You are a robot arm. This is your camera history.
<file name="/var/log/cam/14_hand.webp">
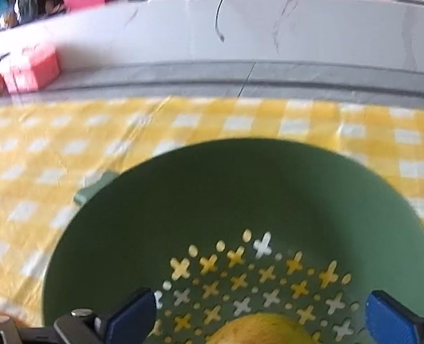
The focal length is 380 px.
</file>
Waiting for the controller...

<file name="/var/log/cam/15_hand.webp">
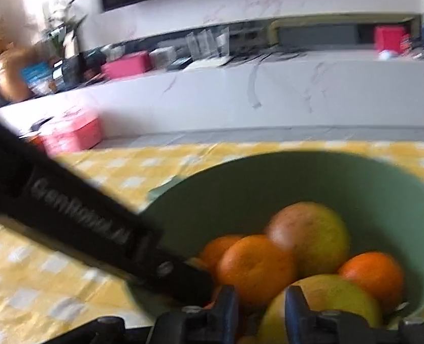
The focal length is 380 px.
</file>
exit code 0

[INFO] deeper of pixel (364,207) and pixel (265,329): pixel (364,207)
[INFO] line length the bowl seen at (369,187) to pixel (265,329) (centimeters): 14
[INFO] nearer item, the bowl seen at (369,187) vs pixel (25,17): bowl seen at (369,187)
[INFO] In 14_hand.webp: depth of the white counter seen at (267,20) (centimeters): 148
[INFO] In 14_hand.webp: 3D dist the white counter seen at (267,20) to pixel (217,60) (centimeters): 29
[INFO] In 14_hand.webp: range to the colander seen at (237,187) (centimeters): 26
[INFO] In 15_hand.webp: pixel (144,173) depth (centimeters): 51
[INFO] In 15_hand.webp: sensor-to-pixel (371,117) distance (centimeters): 154
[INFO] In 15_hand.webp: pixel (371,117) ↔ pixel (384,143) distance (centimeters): 118
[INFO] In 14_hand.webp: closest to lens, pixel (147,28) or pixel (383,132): pixel (383,132)
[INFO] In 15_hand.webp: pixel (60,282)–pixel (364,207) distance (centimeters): 27
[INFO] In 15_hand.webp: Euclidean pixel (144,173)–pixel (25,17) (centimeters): 232
